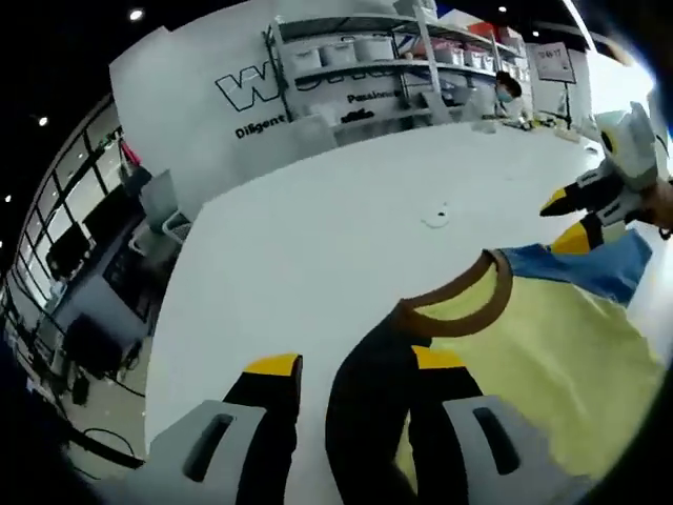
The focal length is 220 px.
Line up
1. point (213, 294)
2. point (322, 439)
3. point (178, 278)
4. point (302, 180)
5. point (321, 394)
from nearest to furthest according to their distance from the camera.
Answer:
point (322, 439) < point (321, 394) < point (213, 294) < point (178, 278) < point (302, 180)

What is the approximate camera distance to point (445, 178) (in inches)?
14.15

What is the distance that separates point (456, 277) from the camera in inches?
8.64

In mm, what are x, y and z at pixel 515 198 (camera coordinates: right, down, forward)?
(277, -87, 269)

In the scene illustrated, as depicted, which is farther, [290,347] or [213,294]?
[213,294]

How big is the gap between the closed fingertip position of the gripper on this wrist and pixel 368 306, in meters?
0.112

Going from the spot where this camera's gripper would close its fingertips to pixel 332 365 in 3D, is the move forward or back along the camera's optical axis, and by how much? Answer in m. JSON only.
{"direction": "forward", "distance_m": 0.071}

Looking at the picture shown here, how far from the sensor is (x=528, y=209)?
9.58 inches

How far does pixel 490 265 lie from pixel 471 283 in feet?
0.114

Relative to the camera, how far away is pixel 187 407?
0.183 m

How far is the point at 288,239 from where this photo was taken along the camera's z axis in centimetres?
36.5

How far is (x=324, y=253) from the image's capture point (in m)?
0.312

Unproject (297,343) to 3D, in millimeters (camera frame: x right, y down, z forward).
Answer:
(-49, 98, 224)

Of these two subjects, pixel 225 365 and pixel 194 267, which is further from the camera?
pixel 194 267

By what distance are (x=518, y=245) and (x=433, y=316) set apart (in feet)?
0.498

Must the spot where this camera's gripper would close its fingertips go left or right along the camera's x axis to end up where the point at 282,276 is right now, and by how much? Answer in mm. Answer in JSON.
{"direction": "left", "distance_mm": 81}

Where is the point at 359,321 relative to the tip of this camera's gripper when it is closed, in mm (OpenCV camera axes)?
(20, 20, 99)

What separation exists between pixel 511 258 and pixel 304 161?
2.006 ft

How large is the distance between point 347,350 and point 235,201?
0.568 meters

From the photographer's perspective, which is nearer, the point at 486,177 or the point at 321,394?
the point at 321,394

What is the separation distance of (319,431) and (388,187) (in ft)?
1.239

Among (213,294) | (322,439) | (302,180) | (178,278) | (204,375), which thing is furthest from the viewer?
(302,180)

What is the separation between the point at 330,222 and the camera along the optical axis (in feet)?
1.180

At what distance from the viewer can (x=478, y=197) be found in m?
0.298

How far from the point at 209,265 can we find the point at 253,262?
128 mm

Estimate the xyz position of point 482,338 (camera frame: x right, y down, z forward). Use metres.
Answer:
(0.123, 0.075, 0.157)

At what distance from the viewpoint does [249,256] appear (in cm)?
36.8
